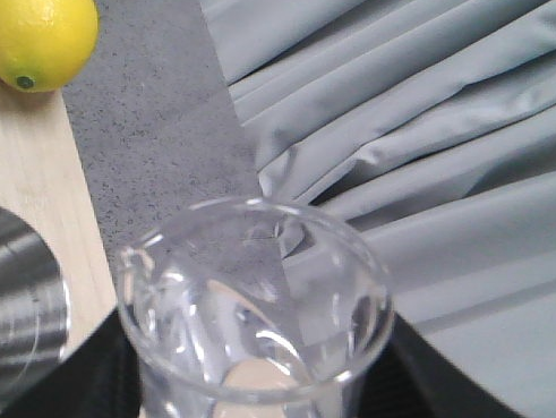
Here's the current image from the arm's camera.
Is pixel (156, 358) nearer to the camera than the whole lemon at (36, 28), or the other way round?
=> Pixel (156, 358).
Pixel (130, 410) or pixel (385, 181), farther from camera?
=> Pixel (385, 181).
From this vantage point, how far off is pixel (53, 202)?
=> Approx. 0.328 metres.
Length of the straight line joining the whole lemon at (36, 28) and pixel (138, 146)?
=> Approx. 0.186 metres.
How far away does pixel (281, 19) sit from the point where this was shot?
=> Approx. 0.669 metres.
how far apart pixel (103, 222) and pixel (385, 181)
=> Approx. 0.322 metres.
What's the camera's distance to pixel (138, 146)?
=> Approx. 0.466 metres.
